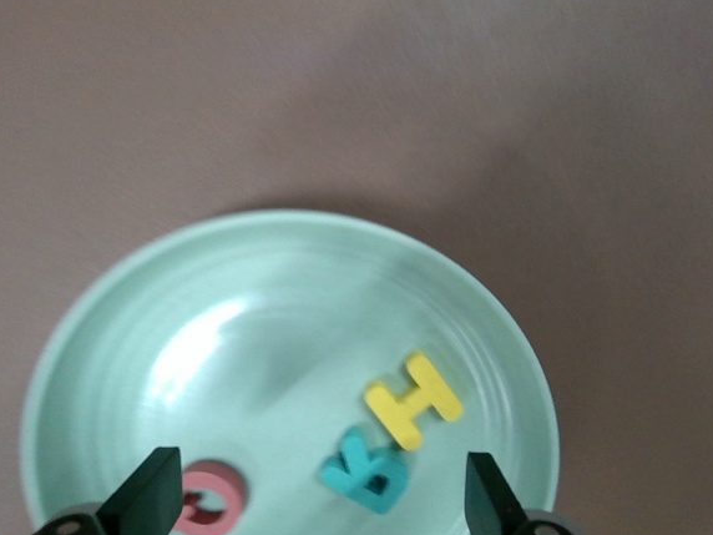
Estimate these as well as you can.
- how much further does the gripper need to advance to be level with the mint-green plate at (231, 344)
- about 3.4cm
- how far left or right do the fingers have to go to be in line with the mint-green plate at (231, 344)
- left by 4.0cm
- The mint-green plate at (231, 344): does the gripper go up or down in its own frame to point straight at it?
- up
